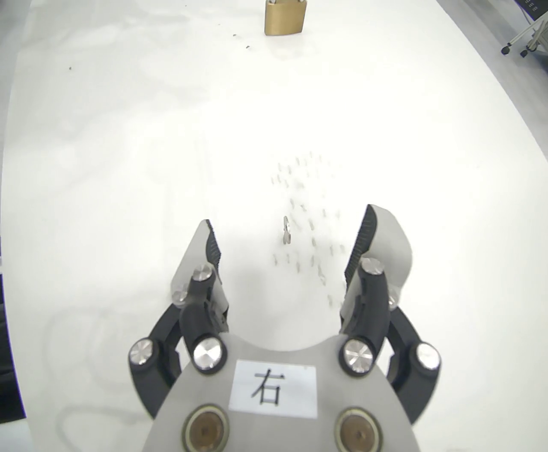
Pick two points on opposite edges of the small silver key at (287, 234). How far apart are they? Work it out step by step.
True span ≈ 2.2 cm
Opposite edges: (287, 217), (287, 244)
Span in the image = 244 − 217 = 27 px
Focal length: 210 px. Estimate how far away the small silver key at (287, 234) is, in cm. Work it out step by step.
Depth = focal length × true span / span in the image = 210 × 2.2 / 27 = 17.1 cm
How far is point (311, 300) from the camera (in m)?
0.155
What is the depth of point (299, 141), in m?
0.190
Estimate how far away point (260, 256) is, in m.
0.160
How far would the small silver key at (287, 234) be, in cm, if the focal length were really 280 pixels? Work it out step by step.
Depth = focal length × true span / span in the image = 280 × 2.2 / 27 = 22.8 cm
